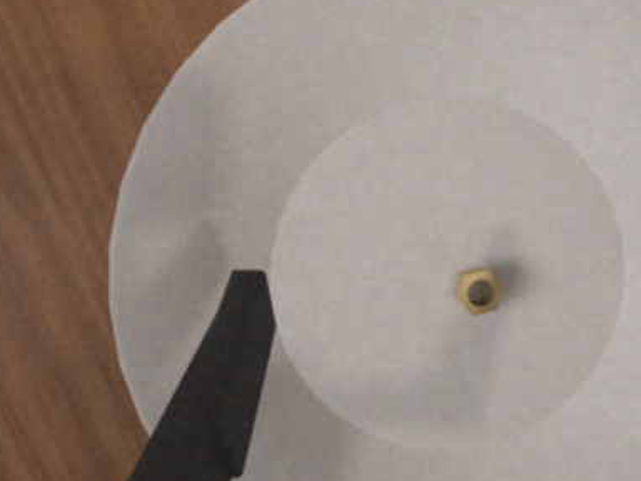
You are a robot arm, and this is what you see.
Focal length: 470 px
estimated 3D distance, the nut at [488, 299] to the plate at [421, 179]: 0.053m
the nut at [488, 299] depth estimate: 0.174m
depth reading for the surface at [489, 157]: 0.172m
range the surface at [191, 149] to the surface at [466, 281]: 0.110m
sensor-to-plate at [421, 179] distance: 0.175m
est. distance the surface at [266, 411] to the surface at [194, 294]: 0.053m
